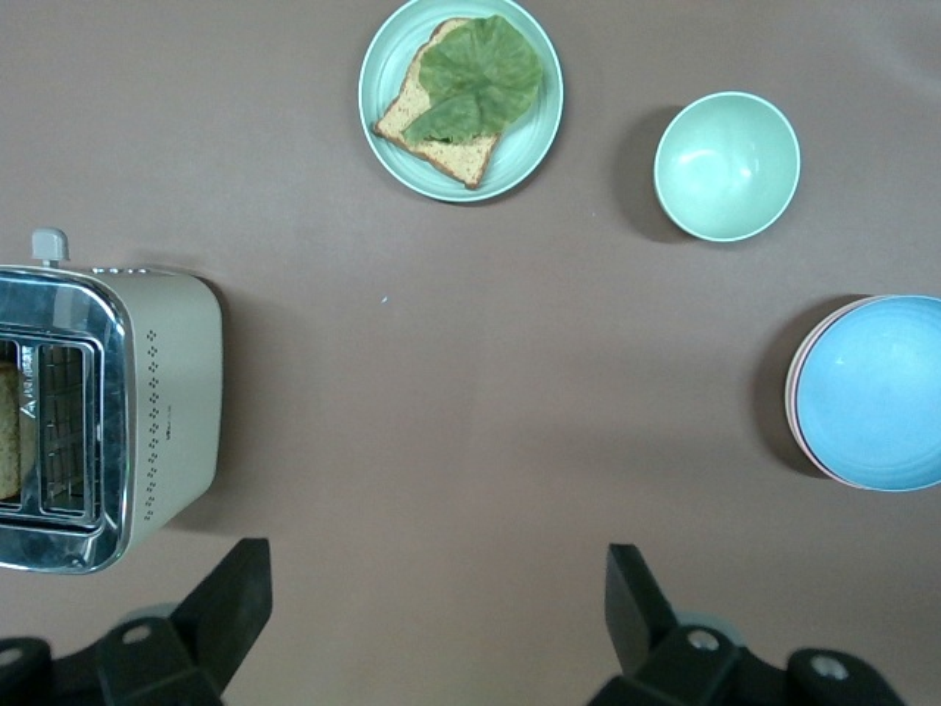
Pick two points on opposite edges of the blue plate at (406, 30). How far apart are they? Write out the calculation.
Actual span ~ 19.9 cm
Edge pixels: (359, 100), (562, 100)
Span in pixels = 562 - 359 = 203 px
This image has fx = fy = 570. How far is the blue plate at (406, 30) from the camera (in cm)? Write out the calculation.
Distance = focal length * actual span / span in pixels = 570 * 19.9 / 203 = 55.9 cm
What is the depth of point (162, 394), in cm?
49.1
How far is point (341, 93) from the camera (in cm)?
57.5
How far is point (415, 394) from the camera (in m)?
0.617
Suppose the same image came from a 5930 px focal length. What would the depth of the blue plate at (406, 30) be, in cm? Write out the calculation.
Distance = focal length * actual span / span in pixels = 5930 * 19.9 / 203 = 581.3 cm
